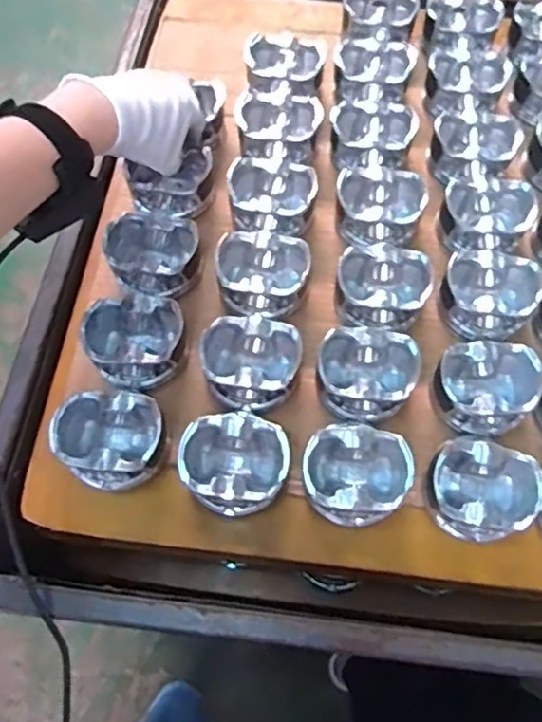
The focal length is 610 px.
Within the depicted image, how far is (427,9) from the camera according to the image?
659 mm

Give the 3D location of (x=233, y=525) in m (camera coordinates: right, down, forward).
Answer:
(-0.030, 0.130, 0.492)

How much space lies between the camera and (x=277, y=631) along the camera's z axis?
0.45 meters

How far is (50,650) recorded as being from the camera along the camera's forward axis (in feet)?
3.44

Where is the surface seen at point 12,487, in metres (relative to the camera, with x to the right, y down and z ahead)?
(-0.204, 0.099, 0.496)

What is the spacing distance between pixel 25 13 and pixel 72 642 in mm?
1567

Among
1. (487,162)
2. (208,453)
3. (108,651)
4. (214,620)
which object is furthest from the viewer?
(108,651)

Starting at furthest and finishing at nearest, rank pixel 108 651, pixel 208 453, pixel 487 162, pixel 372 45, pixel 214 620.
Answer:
pixel 108 651 > pixel 372 45 > pixel 487 162 > pixel 208 453 > pixel 214 620

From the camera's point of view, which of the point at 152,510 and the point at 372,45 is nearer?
the point at 152,510

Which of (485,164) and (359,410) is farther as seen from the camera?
(485,164)

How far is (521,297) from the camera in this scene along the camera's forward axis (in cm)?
54.2

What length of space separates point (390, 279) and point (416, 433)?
13.9 centimetres

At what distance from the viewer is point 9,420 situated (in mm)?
504

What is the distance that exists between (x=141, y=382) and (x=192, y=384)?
45 mm

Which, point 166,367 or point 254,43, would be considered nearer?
point 166,367

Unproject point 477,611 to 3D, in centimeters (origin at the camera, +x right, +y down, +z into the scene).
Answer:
(19.4, 23.4, 57.5)

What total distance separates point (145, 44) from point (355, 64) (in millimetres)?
245

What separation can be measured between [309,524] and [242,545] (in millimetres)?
56

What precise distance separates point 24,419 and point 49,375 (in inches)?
1.75

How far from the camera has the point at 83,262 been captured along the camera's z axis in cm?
58.6

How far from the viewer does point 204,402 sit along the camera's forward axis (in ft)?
1.78

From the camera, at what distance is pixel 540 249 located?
0.58m

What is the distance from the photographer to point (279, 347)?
1.737ft
